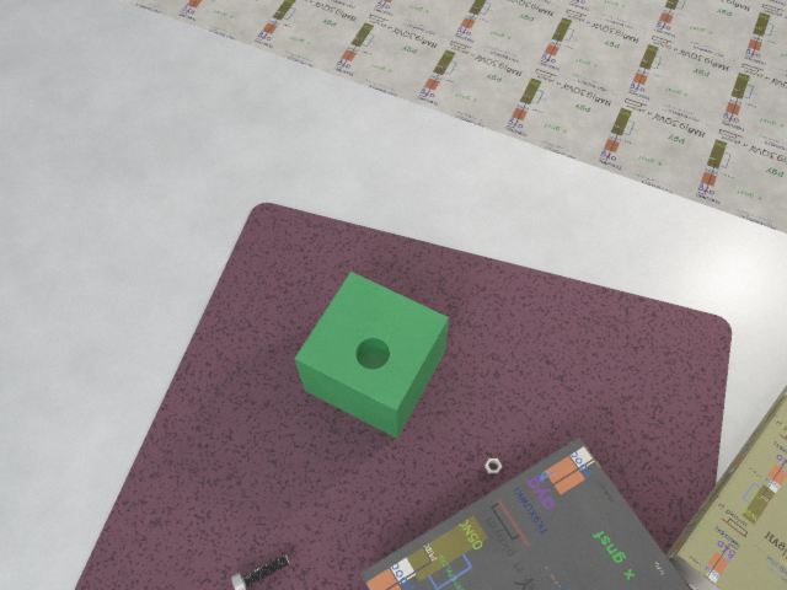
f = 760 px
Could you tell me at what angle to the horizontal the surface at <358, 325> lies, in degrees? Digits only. 0
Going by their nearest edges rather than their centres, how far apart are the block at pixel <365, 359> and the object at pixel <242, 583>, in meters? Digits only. 0.102
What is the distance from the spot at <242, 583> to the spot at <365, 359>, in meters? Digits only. 0.158
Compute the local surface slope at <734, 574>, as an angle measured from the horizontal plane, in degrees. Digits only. 0
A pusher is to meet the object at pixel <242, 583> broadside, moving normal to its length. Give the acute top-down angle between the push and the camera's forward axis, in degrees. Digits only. 27
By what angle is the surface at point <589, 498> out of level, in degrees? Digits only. 0
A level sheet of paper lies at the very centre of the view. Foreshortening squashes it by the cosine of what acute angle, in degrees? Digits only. 28
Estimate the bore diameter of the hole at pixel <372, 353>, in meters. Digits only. 0.022
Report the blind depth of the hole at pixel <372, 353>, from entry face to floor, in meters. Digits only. 0.014
